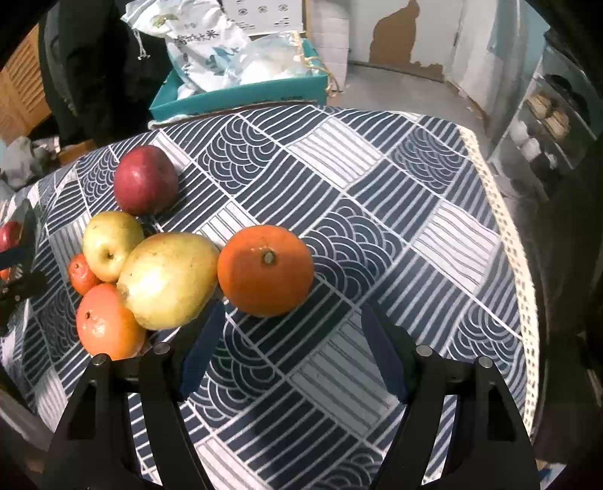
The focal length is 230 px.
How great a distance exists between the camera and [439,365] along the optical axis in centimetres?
6.0

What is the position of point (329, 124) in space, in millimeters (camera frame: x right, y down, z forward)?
(41, -128, 225)

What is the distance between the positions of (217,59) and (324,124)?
0.328 metres

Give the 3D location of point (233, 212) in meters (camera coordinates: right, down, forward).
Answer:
(-0.054, -0.029, 0.209)

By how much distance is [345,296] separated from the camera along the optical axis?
0.543 feet

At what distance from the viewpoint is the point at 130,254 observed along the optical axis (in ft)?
0.478

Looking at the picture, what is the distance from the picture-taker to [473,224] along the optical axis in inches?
6.63

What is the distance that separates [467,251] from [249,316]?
0.191 m

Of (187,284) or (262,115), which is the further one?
(262,115)

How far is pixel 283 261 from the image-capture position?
0.437ft

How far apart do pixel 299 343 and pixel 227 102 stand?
40.5cm

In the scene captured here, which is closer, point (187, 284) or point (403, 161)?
point (187, 284)

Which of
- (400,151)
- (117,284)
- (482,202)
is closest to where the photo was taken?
(117,284)

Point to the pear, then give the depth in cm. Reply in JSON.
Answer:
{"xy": [167, 279], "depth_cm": 12.5}

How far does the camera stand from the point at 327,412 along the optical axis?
12.9cm

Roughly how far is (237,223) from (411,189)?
0.168 m

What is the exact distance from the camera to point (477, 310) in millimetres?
137

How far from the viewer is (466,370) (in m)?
0.058
